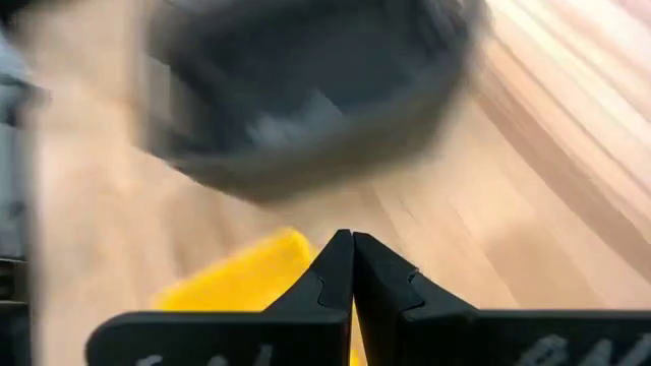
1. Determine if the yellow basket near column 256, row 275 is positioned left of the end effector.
yes
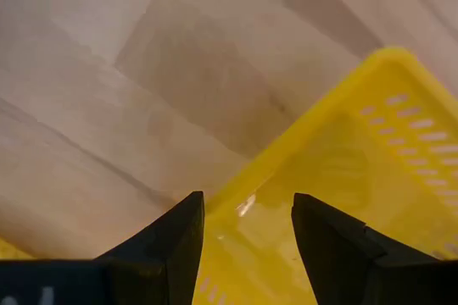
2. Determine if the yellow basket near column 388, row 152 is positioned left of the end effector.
no
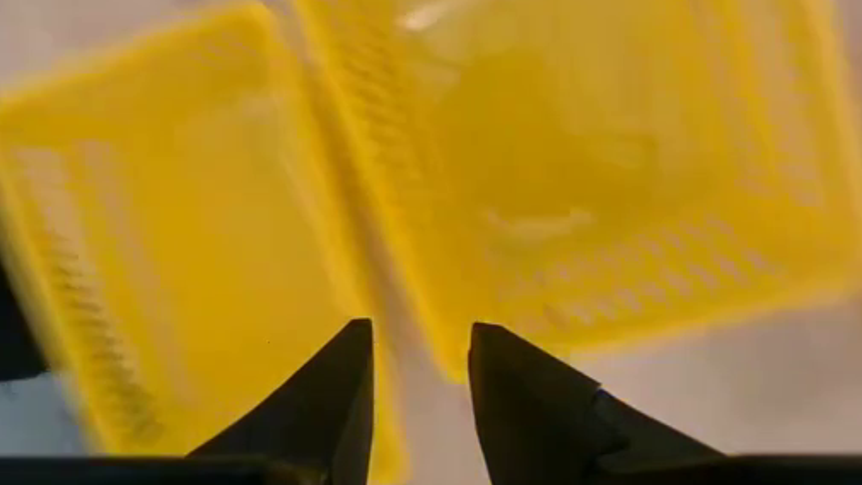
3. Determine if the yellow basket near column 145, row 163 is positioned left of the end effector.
yes
